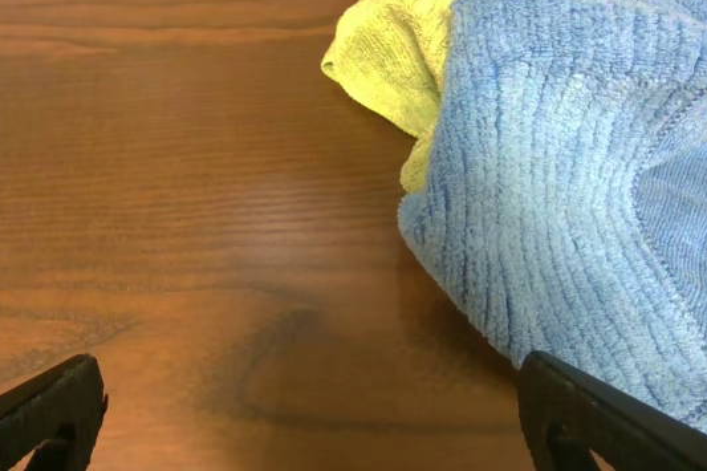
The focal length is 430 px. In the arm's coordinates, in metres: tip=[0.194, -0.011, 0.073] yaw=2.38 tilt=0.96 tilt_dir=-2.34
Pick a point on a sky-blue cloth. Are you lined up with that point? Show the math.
Sky-blue cloth: at (565, 224)
Spot straight below the gripper: (302, 431)
Gap right in the picture ≈ 0.111 m
Gap up in the picture ≈ 0.077 m
Picture right, in the arm's axes = (cos(yaw), sin(yaw)) = (cos(2.38), sin(2.38)) = (-0.724, 0.690)
Picture up, in the arm's axes = (-sin(yaw), cos(yaw)) = (-0.690, -0.724)
Move = gap right × picture right + gap up × picture up = 0.111 × (-0.724, 0.690) + 0.077 × (-0.690, -0.724) = (-0.133, 0.021) m
Goal = tip + move = (0.194, -0.011) + (-0.133, 0.021) = (0.061, 0.010) m
Distance to move = √((-0.133)² + 0.021²) = 0.135 m
Lined up (within 0.02 m)? 0.135 ≥ 0.02, so no
